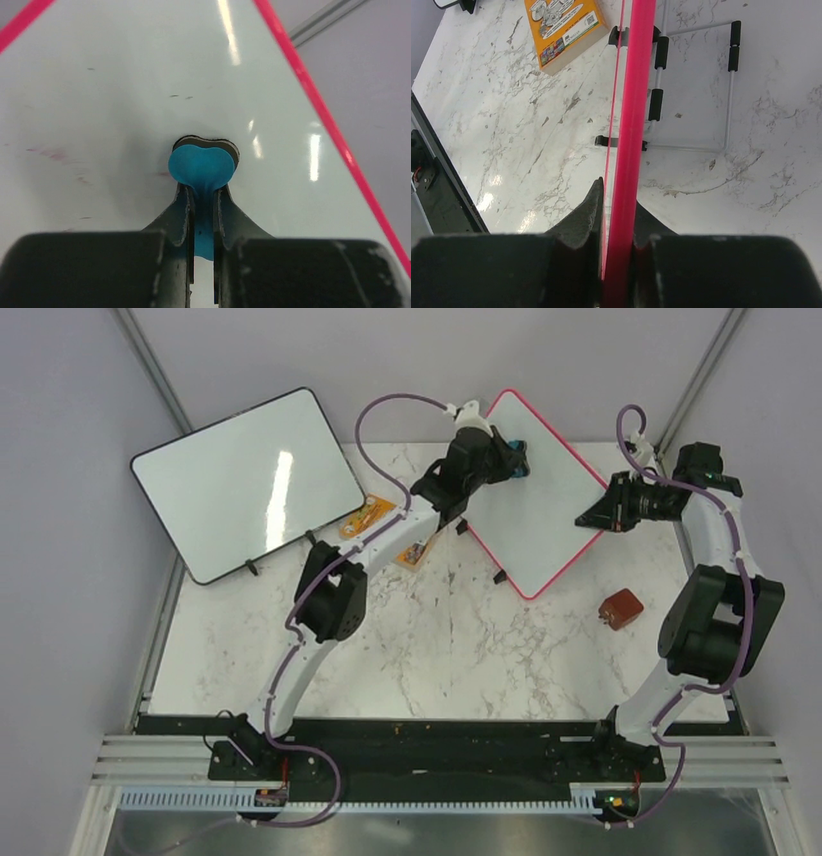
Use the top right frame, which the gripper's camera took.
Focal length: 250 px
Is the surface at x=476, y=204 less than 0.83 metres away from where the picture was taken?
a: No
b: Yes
b
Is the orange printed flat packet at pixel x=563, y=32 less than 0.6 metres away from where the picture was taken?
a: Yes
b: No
a
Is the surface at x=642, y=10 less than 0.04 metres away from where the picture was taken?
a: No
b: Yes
a
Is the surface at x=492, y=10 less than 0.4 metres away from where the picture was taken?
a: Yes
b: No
b
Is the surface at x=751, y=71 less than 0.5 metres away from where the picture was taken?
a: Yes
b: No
a
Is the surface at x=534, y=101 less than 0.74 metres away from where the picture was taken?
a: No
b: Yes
b
